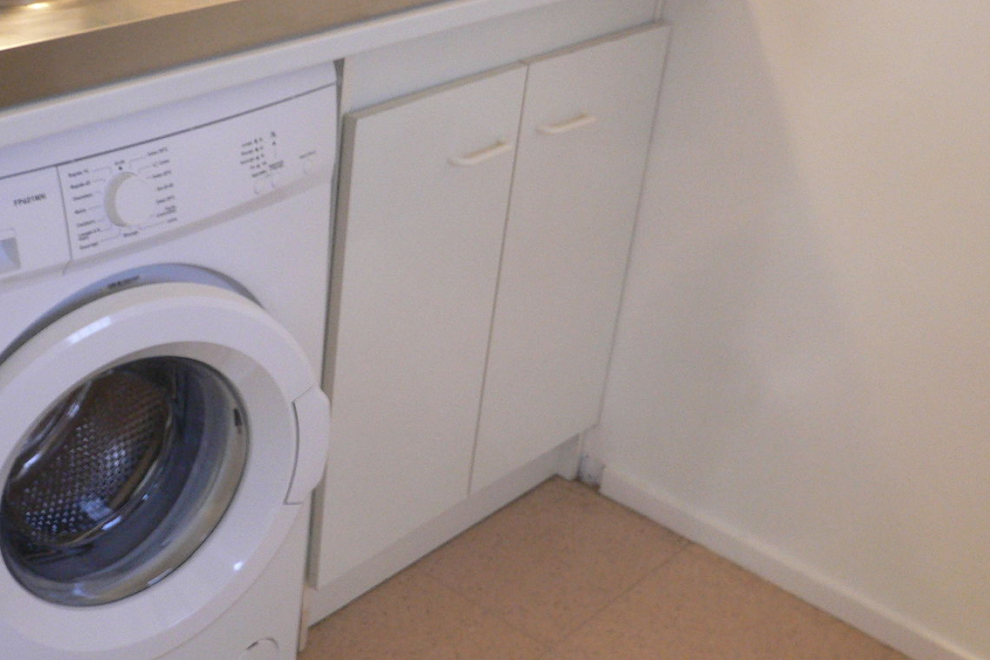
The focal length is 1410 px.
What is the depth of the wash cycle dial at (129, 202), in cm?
129.4
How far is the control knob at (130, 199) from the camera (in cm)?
129.4
